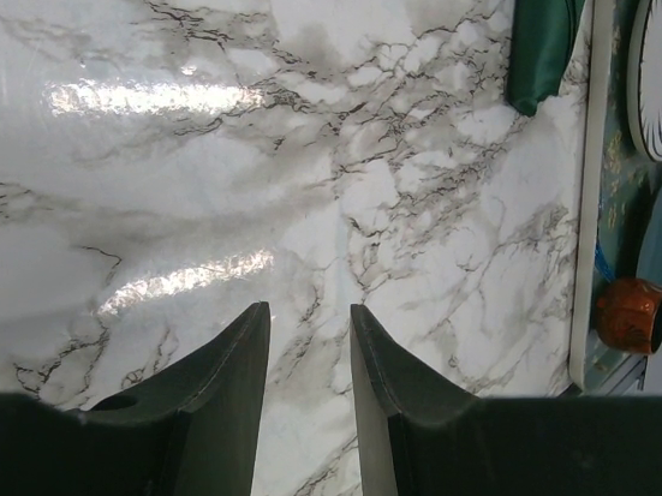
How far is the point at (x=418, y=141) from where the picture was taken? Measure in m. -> ~0.275 metres.
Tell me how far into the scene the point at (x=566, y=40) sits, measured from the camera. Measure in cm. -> ~32.3 centimetres.
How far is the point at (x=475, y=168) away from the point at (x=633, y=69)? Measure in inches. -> ~9.8 inches.
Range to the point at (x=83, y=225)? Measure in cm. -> ~16.0 centimetres.
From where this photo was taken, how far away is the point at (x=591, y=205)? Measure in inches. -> ~17.6 inches.
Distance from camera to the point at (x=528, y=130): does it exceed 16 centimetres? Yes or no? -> Yes.
